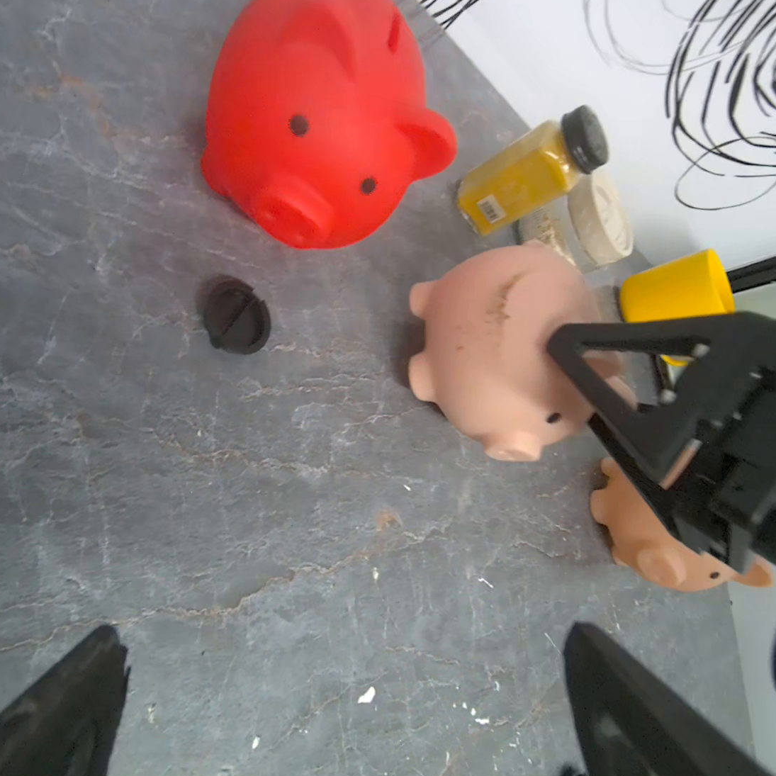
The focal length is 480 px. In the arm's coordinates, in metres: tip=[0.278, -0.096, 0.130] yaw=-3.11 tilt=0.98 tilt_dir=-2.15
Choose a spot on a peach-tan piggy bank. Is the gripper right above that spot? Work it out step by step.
Peach-tan piggy bank: pixel (645, 546)
Where the gripper would land: (135, 573)
Gap right in the image ≈ 0.386 m
Gap up in the image ≈ -0.004 m
Image right, in the arm's axes = (cos(yaw), sin(yaw)) = (cos(-3.11), sin(-3.11)) = (-1.000, -0.032)
Image up, in the arm's axes = (-sin(yaw), cos(yaw)) = (0.032, -1.000)
Move = gap right × image right + gap up × image up = 0.386 × (-1.000, -0.032) + (-0.004) × (0.032, -1.000) = (-0.386, -0.008) m
New position = tip + move = (0.278, -0.096) + (-0.386, -0.008) = (-0.108, -0.104) m
Distance to move = √((-0.386)² + (-0.008)²) = 0.386 m
Lined up (within 0.02 m)? 0.386 ≥ 0.02, so no
